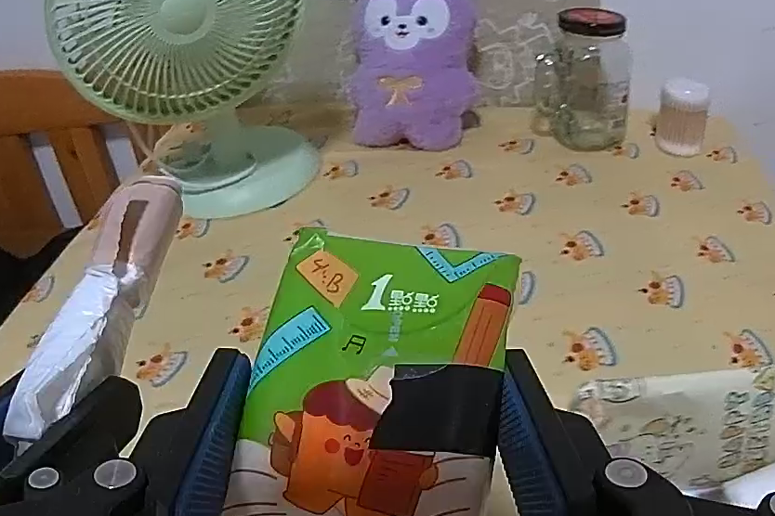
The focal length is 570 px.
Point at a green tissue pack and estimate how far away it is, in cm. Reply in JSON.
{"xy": [384, 379], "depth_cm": 10.8}
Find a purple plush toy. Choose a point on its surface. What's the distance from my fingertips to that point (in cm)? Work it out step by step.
Where the fingertips would meet: pixel (374, 376), depth ≈ 12.9 cm
Purple plush toy: pixel (412, 54), depth ≈ 56.8 cm
Ahead = object depth - fingertip depth = 56.8 - 12.9 = 43.9 cm
Right of the fingertips ≈ 4.3 cm
Down from the fingertips ≈ -20.5 cm
Total distance = √(ahead² + right² + down²) = √(43.9² + 4.3² + (-20.5)²) = 48.6 cm
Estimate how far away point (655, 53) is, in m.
0.616
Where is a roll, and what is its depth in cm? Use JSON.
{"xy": [96, 314], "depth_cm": 13.6}
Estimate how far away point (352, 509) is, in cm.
9.4
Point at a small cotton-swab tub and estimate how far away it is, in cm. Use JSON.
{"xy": [683, 119], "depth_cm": 53.0}
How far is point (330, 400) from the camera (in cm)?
10.8
